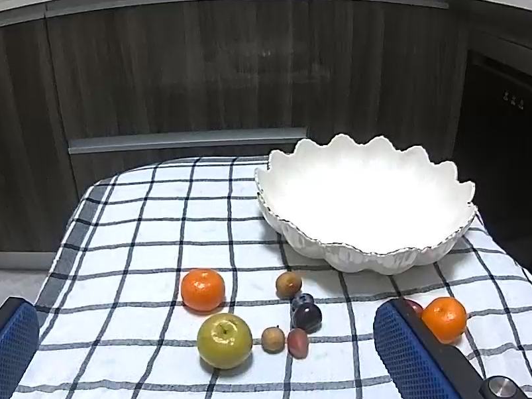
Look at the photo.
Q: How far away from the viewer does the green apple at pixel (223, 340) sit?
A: 31.2 centimetres
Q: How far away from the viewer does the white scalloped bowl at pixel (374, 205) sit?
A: 53.3 centimetres
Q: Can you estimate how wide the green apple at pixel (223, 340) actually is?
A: 4.5 centimetres
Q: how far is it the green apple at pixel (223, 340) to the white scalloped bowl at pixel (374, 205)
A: 32.7 centimetres
